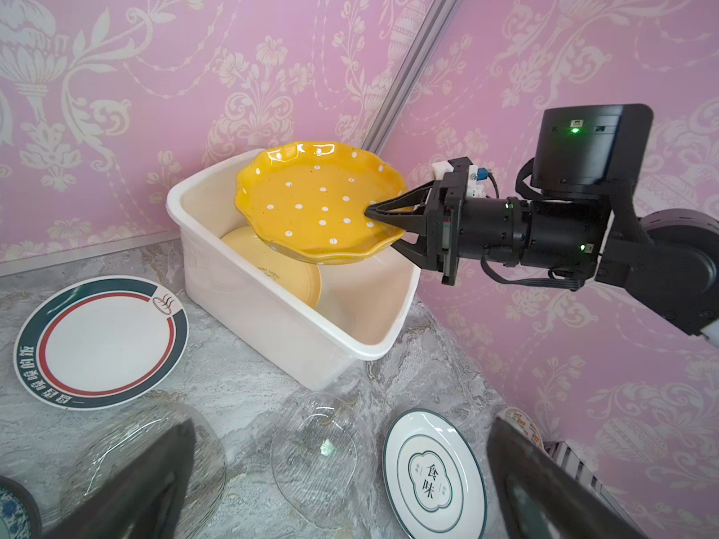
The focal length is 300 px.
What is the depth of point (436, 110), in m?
0.648
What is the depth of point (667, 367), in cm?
49.0
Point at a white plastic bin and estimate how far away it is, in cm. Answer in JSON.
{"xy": [312, 341], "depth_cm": 39.5}
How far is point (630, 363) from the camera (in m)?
0.521
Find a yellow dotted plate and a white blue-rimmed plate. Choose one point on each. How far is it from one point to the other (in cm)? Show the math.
Yellow dotted plate: at (309, 186), depth ≈ 35.9 cm
White blue-rimmed plate: at (99, 343), depth ≈ 40.4 cm
Gap in the image plane ≈ 34.0 cm
Depth gap = 40.4 - 35.9 = 4.5 cm
Distance = √(gap in the image plane² + depth gap²) = √(34.0² + 4.5²) = 34.3 cm
